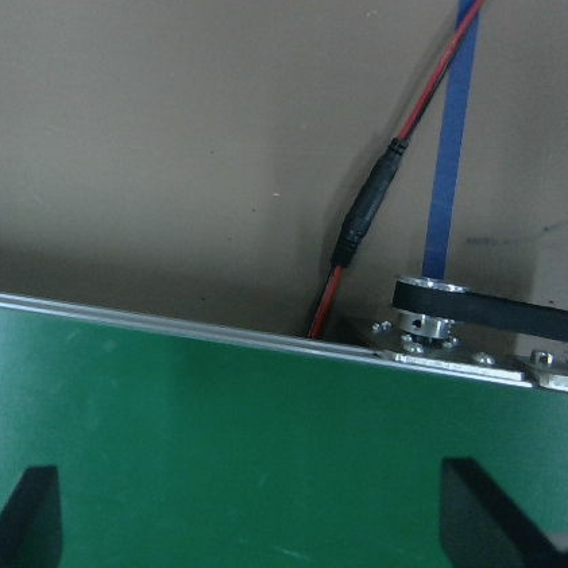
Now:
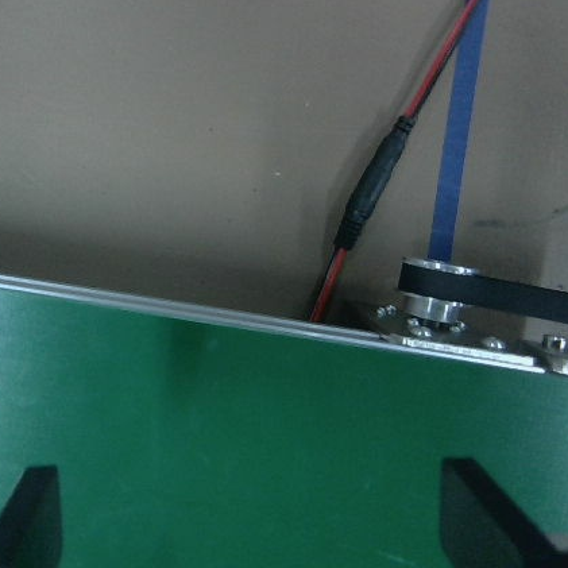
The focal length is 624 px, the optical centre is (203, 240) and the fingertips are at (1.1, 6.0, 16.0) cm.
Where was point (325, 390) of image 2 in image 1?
[323, 404]
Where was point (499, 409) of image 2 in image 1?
[492, 421]
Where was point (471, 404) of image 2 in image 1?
[464, 416]
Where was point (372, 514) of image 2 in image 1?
[371, 520]
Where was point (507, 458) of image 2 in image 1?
[504, 465]
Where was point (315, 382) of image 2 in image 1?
[312, 396]
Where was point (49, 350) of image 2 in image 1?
[51, 364]
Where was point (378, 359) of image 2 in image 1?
[373, 374]
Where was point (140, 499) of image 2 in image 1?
[141, 504]
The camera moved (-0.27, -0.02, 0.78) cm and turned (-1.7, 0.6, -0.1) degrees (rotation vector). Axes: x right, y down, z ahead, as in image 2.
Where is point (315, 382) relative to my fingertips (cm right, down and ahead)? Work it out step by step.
Match in image 1: (312, 396)
Lens distortion: small, but there's too little parallax to triangulate reliably
Estimated depth ≈ 20.1 cm
Right of the camera = (x - centre x) * depth / focal length = (315 - 203) * 20.1 / 624 = 3.6 cm
Down from the camera = (y - centre y) * depth / focal length = (382 - 240) * 20.1 / 624 = 4.6 cm
From the fingertips = (right, down, depth) - fingertips = (3.6, 4.6, 20.1) - (1.1, 6.0, 16.0) = (2.5, -1.4, 4.1) cm
Between the fingers? no
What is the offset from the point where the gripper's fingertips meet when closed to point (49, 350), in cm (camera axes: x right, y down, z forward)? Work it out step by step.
Match in image 1: (51, 364)
Lens distortion: small
Without the rotation = (51, 364) rotated by (1.7, -0.6, 0.1) degrees = (45, 345)
Disparity in y = 345 - 350 = -5 px, too small to triangulate
Estimated depth ≈ 19.9 cm
Right of the camera = (x - centre x) * depth / focal length = (49 - 203) * 19.9 / 624 = -4.9 cm
Down from the camera = (y - centre y) * depth / focal length = (350 - 240) * 19.9 / 624 = 3.5 cm
From the fingertips = (right, down, depth) - fingertips = (-4.9, 3.5, 19.9) - (1.1, 6.0, 16.0) = (-6.0, -2.5, 3.9) cm
Between the fingers? no
